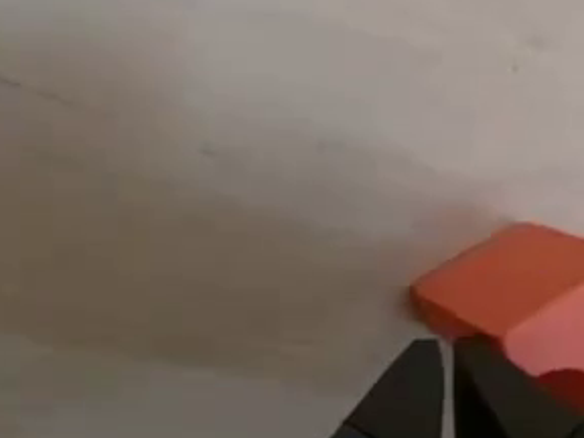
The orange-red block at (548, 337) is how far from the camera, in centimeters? 10.1 cm.
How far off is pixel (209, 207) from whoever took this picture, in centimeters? 10.8 cm.
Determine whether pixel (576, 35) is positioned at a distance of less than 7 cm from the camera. No.
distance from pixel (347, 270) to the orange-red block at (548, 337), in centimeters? 3.7 cm.
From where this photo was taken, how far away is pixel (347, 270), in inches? 4.7 in.
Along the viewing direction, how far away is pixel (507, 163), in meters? 0.125 m.
